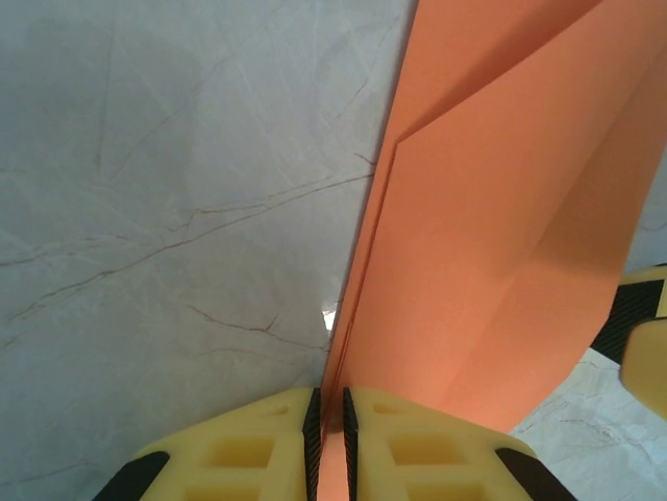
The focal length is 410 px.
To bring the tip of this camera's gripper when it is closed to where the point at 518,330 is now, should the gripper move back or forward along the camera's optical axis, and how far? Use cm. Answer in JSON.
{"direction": "forward", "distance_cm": 2.2}

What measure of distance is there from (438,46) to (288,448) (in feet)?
0.26

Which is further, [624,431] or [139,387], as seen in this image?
[624,431]

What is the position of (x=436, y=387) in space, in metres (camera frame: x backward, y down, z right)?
(-0.106, 0.035, 0.028)

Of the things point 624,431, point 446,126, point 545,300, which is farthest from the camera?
point 624,431

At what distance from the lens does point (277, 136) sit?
0.07 m

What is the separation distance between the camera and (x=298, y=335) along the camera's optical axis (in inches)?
3.35

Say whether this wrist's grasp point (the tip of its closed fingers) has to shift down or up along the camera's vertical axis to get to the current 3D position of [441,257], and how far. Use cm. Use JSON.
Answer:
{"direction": "up", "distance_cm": 3.4}

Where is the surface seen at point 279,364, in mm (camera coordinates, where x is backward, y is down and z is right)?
(-85, 23, -10)

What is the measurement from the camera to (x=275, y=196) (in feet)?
0.24

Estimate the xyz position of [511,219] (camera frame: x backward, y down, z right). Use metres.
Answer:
(-0.101, -0.008, 0.046)

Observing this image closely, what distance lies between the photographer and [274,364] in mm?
84

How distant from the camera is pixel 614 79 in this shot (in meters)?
0.11

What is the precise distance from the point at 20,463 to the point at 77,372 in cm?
1.8

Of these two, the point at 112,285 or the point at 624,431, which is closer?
the point at 112,285

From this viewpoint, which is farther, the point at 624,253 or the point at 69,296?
the point at 624,253

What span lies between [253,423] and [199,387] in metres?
0.01

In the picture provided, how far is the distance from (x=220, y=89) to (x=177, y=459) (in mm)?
57

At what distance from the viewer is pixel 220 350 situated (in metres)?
0.08

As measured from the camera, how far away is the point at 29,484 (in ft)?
0.22

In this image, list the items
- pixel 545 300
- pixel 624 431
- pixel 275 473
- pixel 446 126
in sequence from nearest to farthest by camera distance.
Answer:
1. pixel 275 473
2. pixel 446 126
3. pixel 545 300
4. pixel 624 431

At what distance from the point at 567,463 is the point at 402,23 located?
177mm

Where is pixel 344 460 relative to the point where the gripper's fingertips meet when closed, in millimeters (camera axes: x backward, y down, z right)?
(-2, 14, 3)

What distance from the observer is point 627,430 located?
0.601 feet

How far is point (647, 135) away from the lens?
11.7 cm

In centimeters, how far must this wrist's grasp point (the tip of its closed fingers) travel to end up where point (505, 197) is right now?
6.4

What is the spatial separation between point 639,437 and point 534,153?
17.6cm
